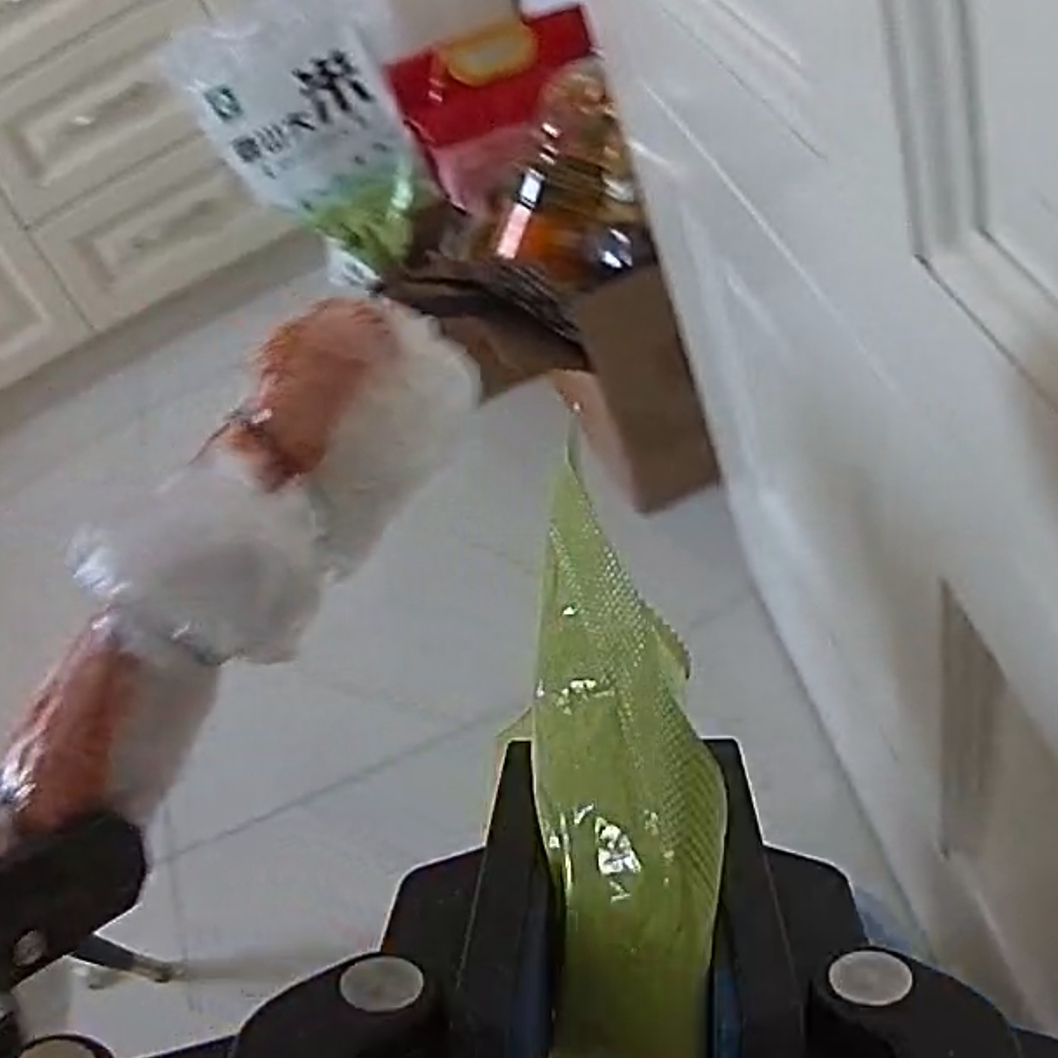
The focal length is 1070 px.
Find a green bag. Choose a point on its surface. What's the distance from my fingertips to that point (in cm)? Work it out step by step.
Where the fingertips would meet: at (621, 788), depth: about 12.9 cm
Green bag: at (629, 783), depth: about 9.6 cm
Forward = object depth - fingertip depth = 9.6 - 12.9 = -3.3 cm
Right of the fingertips: about 0.0 cm
Down from the fingertips: about -1.0 cm
Straight-line distance = sqrt(forward^2 + right^2 + down^2) = sqrt((-3.3)^2 + 0.0^2 + (-1.0)^2) = 3.4 cm
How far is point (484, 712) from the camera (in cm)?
110.0
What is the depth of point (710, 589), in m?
1.12
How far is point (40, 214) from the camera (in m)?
1.50
